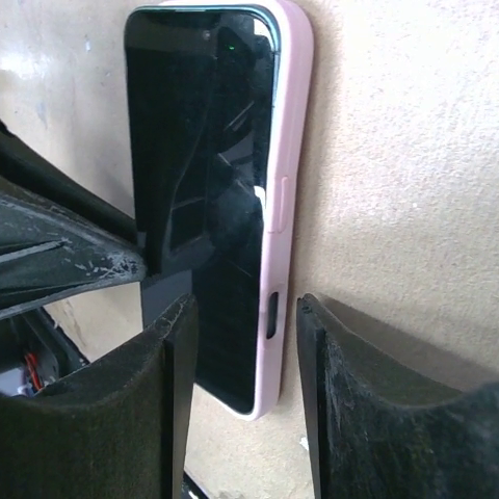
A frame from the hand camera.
Am I to the right of the pink phone case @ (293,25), meaning I should slide left? Format: JSON
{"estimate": false}

Depth to the pink phone case, please. Report lengths in cm. Format: JSON
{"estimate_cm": 11.9}

